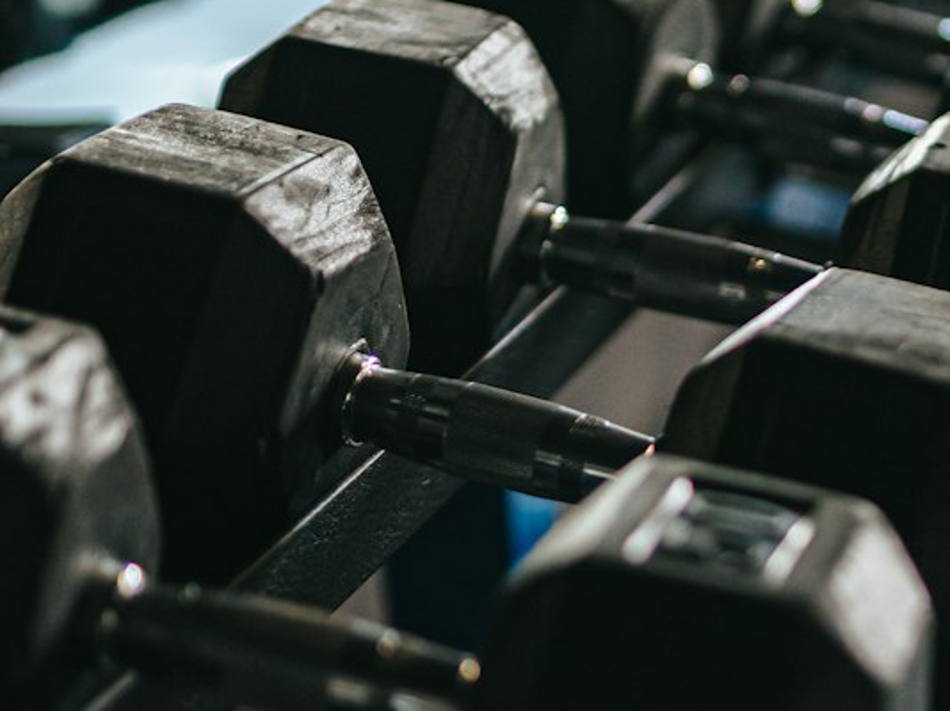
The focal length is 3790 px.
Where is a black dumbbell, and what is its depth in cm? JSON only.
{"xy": [908, 221], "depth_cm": 133.5}
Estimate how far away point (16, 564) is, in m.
1.06
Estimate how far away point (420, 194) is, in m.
1.33
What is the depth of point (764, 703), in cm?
104.1
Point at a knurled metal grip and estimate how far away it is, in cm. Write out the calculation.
Position in the image: (273, 647)
Endpoints: (96, 614), (474, 685)
Span in the image = √((474 − 96)² + (685 − 614)²) = 385 px
True span ≈ 11.0 cm
Depth = focal length × true span ÷ span in the image = 3790 × 11.0 ÷ 385 = 108.3 cm
